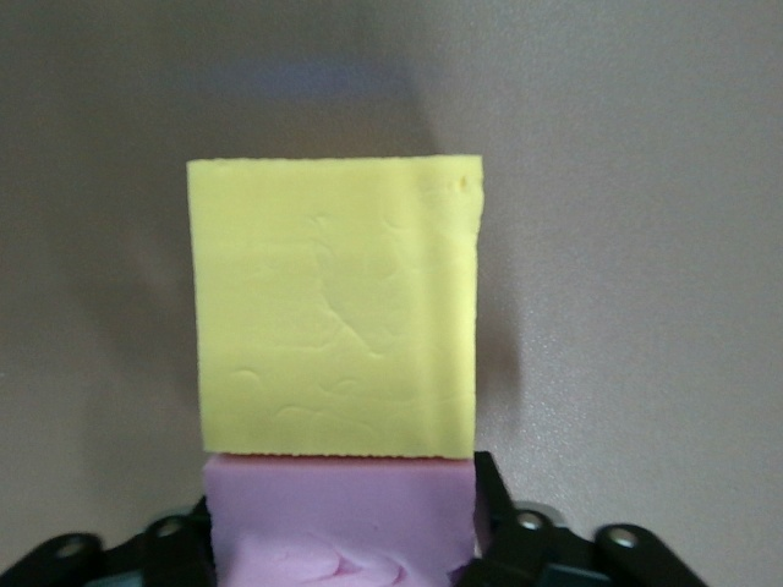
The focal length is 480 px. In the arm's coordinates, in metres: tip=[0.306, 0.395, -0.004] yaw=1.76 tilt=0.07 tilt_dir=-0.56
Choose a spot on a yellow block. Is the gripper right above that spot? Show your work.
Yellow block: at (334, 306)
Where the gripper would land: (364, 460)
Offset right in the image ≈ 0.000 m
Offset up in the image ≈ 0.066 m
Image right, in the arm's axes = (cos(yaw), sin(yaw)) = (cos(1.76), sin(1.76)) = (-0.188, 0.982)
Image up, in the arm's axes = (-sin(yaw), cos(yaw)) = (-0.982, -0.188)
Move = offset right × image right + offset up × image up = 0.000 × (-0.188, 0.982) + 0.066 × (-0.982, -0.188) = (-0.065, -0.012) m
Goal = tip + move = (0.306, 0.395) + (-0.065, -0.012) = (0.241, 0.383) m
Length of the move = √((-0.065)² + (-0.012)²) = 0.066 m
Lined up (within 0.02 m)? 0.066 ≥ 0.02, so no
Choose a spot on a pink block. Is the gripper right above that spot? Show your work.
Pink block: at (337, 520)
Where the gripper would land: (364, 460)
Offset right in the image ≈ 0.000 m
Offset up in the image ≈ 0.017 m (measured parallel to the ground, though from here the point appears below the landing spot)
Image right, in the arm's axes = (cos(yaw), sin(yaw)) = (cos(1.76), sin(1.76)) = (-0.188, 0.982)
Image up, in the arm's axes = (-sin(yaw), cos(yaw)) = (-0.982, -0.188)
Move = offset right × image right + offset up × image up = 0.000 × (-0.188, 0.982) + 0.017 × (-0.982, -0.188) = (-0.017, -0.003) m
Goal = tip + move = (0.306, 0.395) + (-0.017, -0.003) = (0.289, 0.392) m
Length of the move = √((-0.017)² + (-0.003)²) = 0.017 m
Lined up (within 0.02 m)? 0.017 < 0.02, so yes
